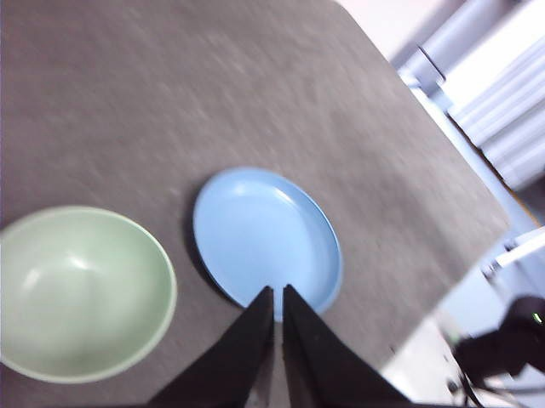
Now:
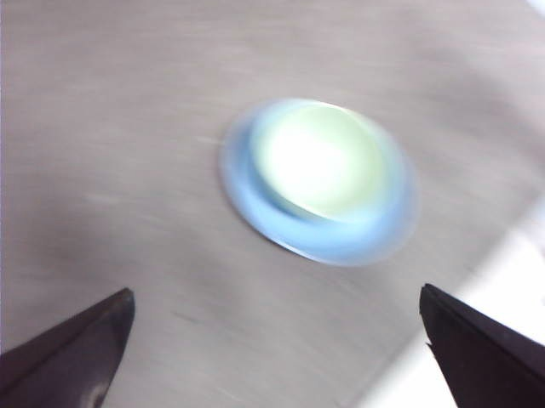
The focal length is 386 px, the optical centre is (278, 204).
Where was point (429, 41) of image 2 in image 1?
[359, 141]
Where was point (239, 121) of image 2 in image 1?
[200, 179]
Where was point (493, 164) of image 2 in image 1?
[403, 250]
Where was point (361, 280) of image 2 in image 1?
hidden
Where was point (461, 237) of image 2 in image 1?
[377, 309]
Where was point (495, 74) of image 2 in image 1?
[406, 177]
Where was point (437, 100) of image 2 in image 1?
[363, 190]
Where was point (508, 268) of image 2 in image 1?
[413, 341]
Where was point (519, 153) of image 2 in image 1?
[423, 244]
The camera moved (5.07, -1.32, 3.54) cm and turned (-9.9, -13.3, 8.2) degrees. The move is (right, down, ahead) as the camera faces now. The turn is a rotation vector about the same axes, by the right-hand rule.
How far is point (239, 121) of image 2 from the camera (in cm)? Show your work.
Match in image 1: (200, 179)
Lens distortion: small
With the camera's turn undone = (200, 179) rotated by (9.9, 13.3, -8.2) degrees = (282, 117)
Shift in x = 282 - 239 = 43 px
Pixels from centre = 282 - 278 = 4 px
Depth = (focal length · move right - pixels from centre · move ahead) / shift = (386 · 5.07 - 4 · 3.54) / 43 = (1957.02 - 14.16) / 43 = 1942.86 / 43 = 45.2 cm
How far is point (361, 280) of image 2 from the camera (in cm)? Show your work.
Match in image 1: hidden, so can't triangulate
Estimated depth ≈ 39.8 cm
